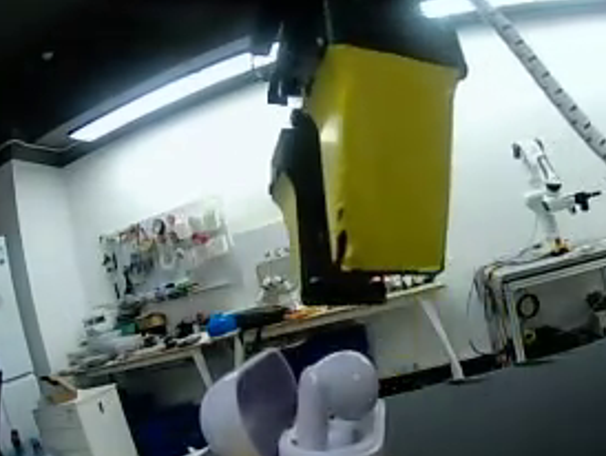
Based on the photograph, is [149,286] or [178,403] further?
[149,286]

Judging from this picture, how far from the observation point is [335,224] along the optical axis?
0.266 ft

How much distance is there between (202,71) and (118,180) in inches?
50.25

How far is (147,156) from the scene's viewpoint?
366.6 centimetres

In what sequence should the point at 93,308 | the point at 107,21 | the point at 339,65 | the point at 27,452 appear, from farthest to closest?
1. the point at 93,308
2. the point at 107,21
3. the point at 27,452
4. the point at 339,65

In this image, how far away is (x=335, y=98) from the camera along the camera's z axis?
0.080 meters

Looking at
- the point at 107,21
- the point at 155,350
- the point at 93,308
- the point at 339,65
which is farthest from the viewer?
the point at 93,308

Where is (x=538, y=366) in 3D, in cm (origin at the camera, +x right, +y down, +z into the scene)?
(33.2, 18.9, 57.8)

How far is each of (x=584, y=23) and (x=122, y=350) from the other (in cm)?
415.9

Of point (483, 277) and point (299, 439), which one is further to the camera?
point (483, 277)

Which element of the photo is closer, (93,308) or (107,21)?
(107,21)

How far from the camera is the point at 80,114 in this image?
3.358 m

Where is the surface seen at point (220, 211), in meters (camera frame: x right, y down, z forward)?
(-0.607, -0.128, 3.394)

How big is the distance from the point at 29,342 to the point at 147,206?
1420 mm

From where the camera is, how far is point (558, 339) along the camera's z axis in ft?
7.642

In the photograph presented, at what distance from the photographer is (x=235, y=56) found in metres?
2.931

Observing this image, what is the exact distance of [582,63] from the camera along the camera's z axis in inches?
110.78

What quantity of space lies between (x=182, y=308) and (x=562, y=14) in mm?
3663

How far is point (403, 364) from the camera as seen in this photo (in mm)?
2912

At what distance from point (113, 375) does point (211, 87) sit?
233.1 cm

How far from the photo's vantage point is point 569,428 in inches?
14.34

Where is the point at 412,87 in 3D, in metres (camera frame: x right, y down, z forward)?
(0.019, -0.025, 0.079)
